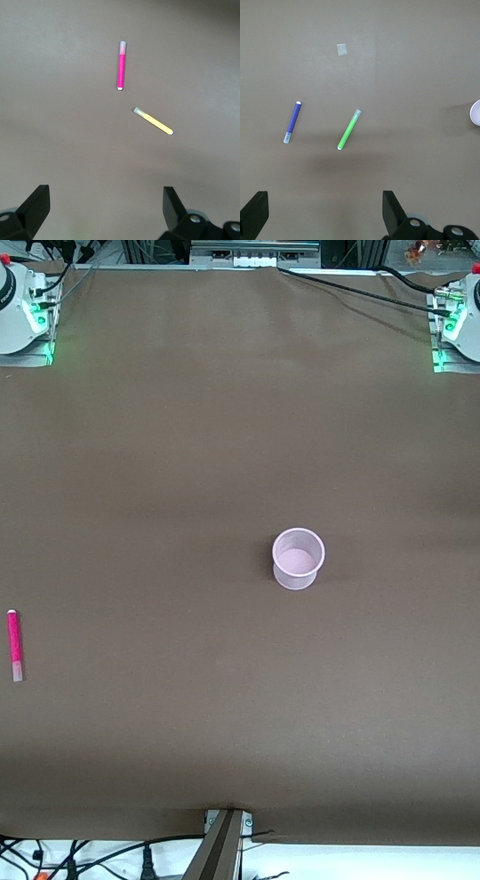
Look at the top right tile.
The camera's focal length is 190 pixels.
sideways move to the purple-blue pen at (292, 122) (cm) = 12.6 to the left
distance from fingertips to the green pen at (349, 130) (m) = 0.407
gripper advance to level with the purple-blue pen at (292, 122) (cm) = 41.3
